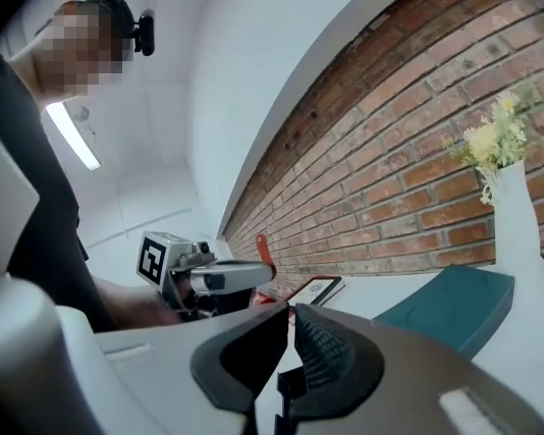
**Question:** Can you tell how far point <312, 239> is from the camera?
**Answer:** 70.4 centimetres

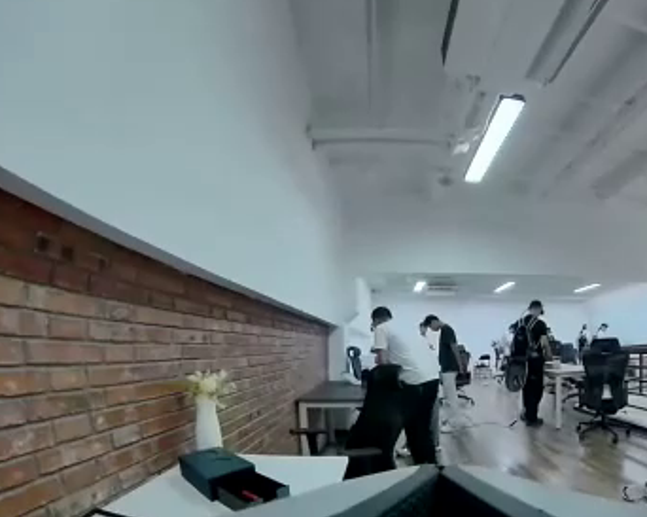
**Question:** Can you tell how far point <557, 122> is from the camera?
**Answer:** 220.7 centimetres

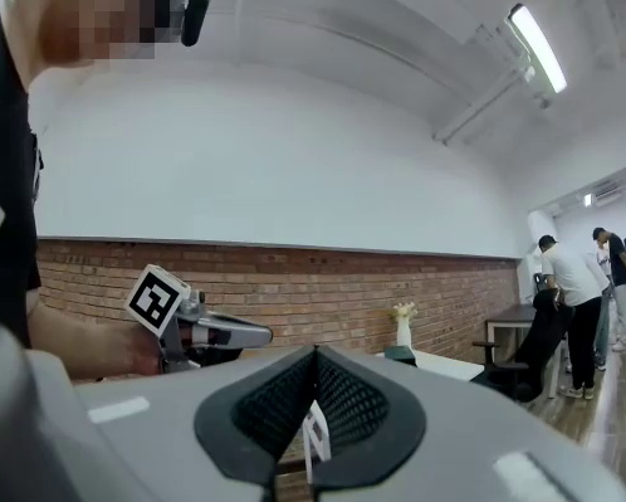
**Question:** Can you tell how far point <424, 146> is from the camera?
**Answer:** 162.1 centimetres

